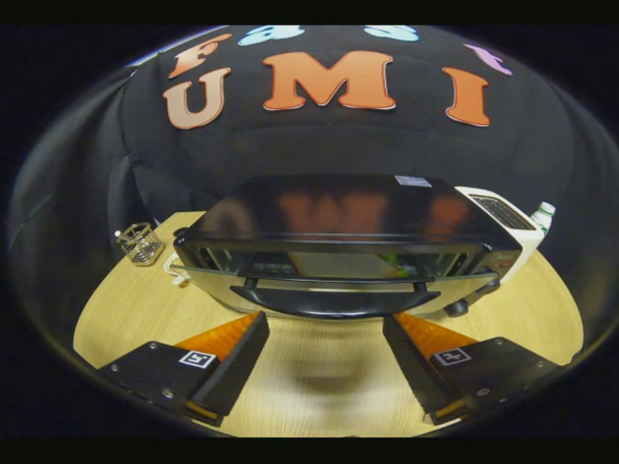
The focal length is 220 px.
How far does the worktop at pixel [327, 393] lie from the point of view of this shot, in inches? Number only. 7.4
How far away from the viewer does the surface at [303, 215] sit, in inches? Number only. 8.7
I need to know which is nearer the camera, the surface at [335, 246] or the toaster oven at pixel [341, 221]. surface at [335, 246]
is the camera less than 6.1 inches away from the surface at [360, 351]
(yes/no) no
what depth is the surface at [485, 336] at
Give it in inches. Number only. 8.2
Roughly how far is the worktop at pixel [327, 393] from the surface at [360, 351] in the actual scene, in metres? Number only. 0.081
